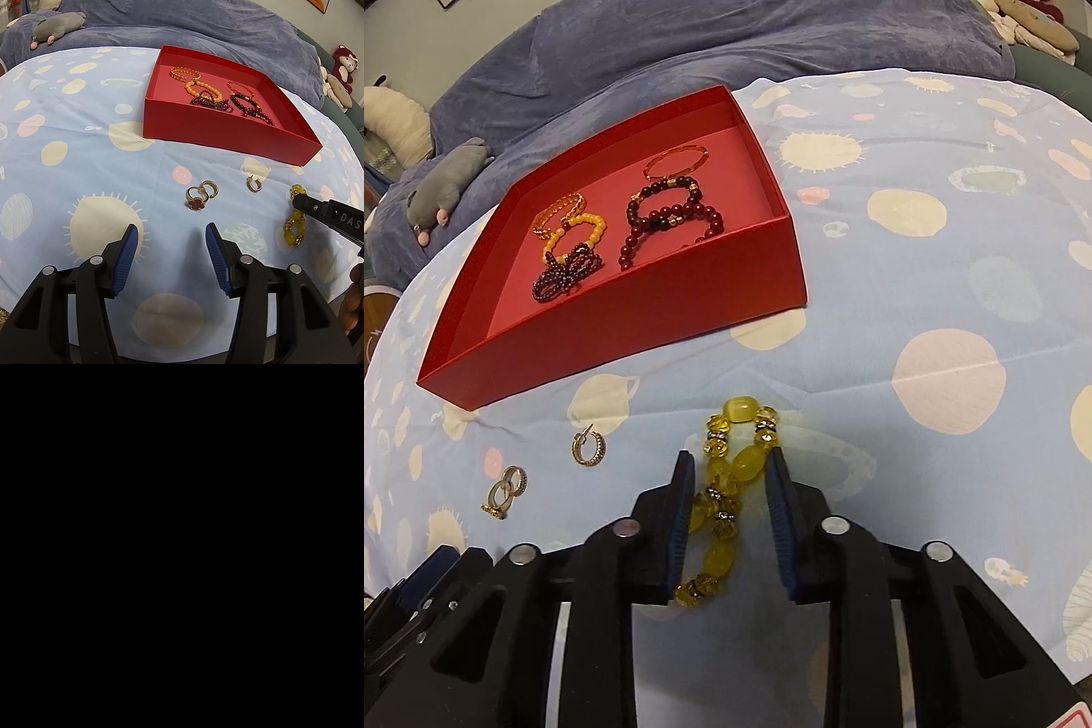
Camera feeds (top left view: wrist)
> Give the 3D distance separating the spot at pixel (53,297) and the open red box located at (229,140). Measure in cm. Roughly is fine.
Straight line: 20 centimetres.
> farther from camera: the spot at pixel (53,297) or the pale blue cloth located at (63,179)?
The pale blue cloth located at (63,179), it's more distant.
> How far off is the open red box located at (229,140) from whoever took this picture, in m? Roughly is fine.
That's 0.18 metres.
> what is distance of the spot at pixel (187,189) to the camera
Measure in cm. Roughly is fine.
Approximately 16 centimetres.
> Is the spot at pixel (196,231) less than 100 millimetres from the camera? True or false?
False
